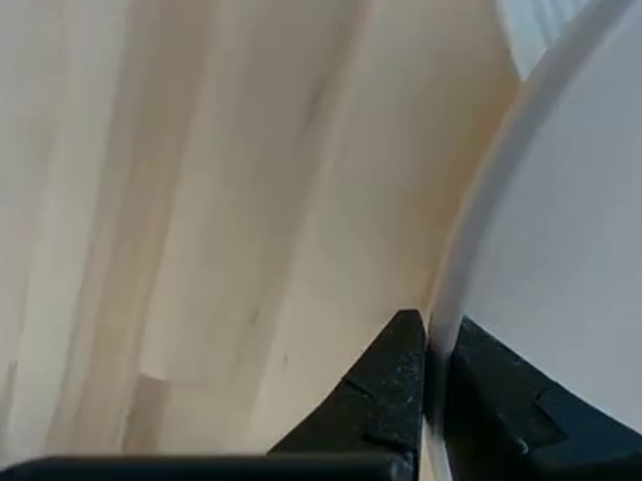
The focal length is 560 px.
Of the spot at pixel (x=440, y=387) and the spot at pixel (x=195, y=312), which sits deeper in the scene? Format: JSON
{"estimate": "spot at pixel (x=195, y=312)"}
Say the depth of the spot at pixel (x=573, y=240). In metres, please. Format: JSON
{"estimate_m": 0.11}
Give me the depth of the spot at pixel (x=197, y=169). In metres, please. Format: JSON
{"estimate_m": 0.19}
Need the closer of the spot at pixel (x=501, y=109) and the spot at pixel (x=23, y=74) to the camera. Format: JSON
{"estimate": "spot at pixel (x=501, y=109)"}
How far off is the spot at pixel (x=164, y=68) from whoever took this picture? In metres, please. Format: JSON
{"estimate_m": 0.19}
